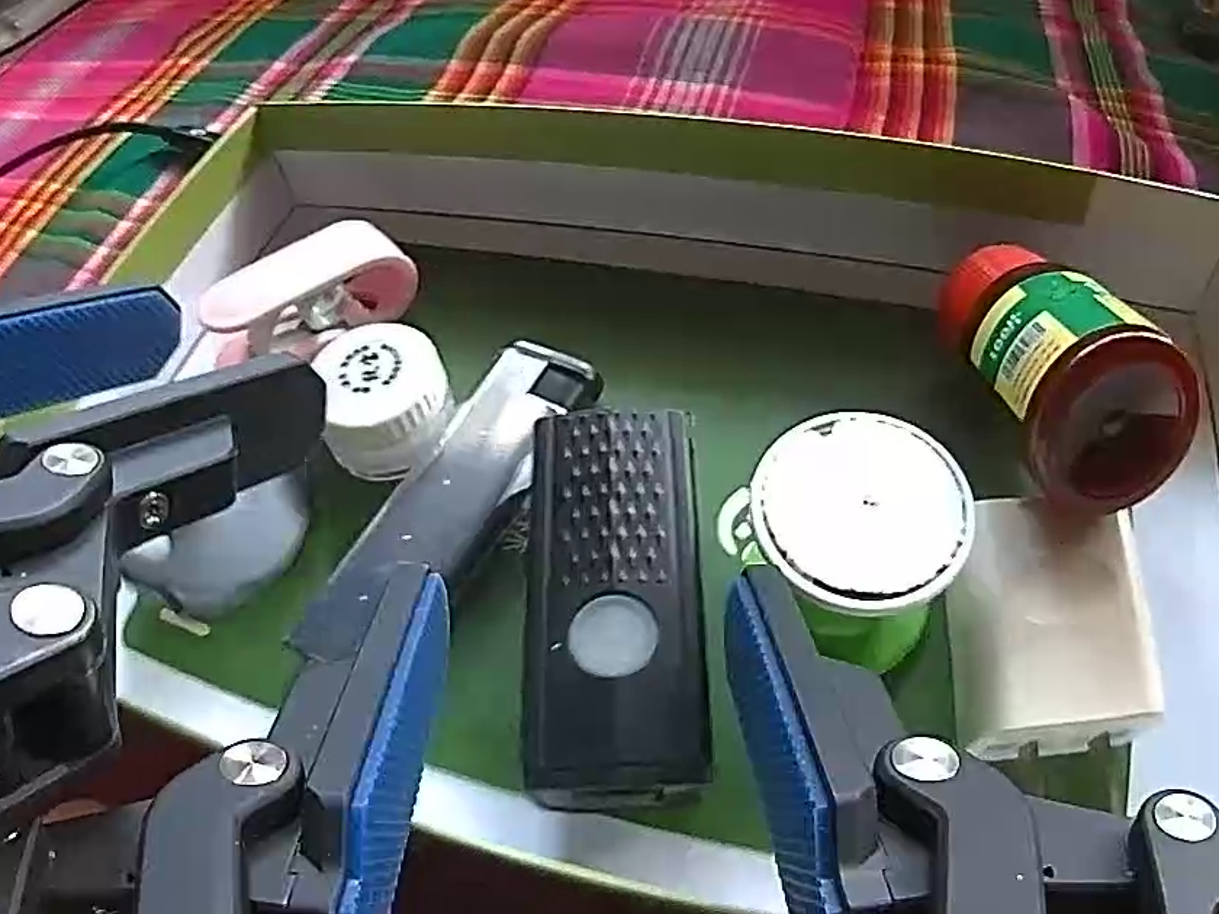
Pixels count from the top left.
[request] In Hebrew reading order, which of the round white lid at <861, 509> or the red-lidded brown jar at <1103, 392> would be read last?
A) the round white lid
B) the red-lidded brown jar
[reply] A) the round white lid
[request] Would nudging the black remote at <611, 694> rightward in the camera's view give it more room from the red-lidded brown jar at <1103, 392>?
A) no
B) yes
[reply] A) no
[request] If the image's left-right axis were kept as is, which side of the black remote at <611, 694> would the round white lid at <861, 509> be on: right or left?
A) right
B) left
[reply] A) right
